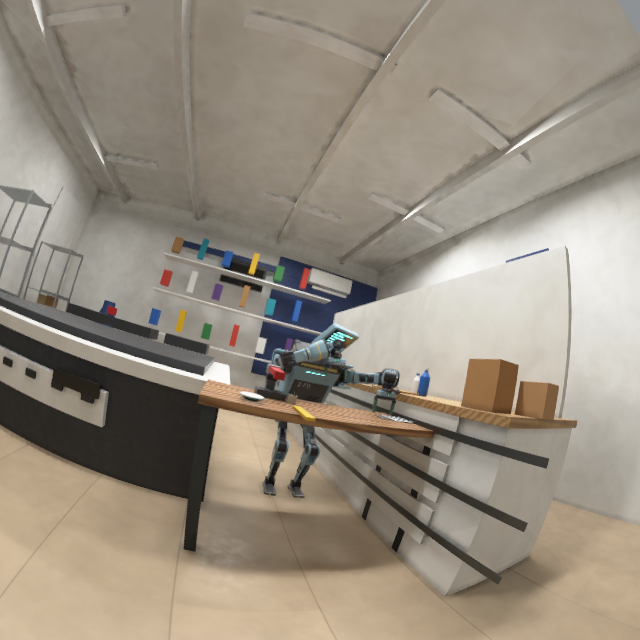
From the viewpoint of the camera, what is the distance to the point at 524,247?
11.200 feet

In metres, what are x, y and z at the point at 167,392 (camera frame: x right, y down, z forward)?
(-0.894, 0.425, 1.491)

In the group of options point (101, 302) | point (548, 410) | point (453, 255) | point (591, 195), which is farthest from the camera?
point (101, 302)

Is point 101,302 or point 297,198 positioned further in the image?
point 101,302

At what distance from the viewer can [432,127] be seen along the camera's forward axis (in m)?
2.786

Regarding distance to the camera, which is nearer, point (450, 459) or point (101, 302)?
point (450, 459)

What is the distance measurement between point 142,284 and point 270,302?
3242 mm

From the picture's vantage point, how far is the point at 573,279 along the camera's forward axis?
255.5 centimetres

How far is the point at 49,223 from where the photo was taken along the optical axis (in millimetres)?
4007

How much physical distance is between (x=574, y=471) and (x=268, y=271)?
712.1 centimetres

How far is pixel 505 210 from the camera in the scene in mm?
3816

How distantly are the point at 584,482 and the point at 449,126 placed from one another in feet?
14.114

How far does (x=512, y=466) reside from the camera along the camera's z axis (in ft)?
3.293

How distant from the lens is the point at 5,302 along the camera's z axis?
1211 mm

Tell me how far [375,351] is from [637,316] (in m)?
3.426

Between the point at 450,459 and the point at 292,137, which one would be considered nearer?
the point at 450,459

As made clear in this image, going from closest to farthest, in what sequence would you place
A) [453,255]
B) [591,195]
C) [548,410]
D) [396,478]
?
[548,410]
[396,478]
[591,195]
[453,255]

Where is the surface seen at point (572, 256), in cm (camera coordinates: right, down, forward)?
(319.4, -80.3, 259.4)

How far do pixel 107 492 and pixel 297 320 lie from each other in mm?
5567

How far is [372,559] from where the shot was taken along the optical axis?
3.975 ft

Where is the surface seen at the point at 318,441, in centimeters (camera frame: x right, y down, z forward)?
(-1.6, 129.3, 288.2)

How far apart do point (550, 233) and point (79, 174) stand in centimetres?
922.4

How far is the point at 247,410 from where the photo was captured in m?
1.118
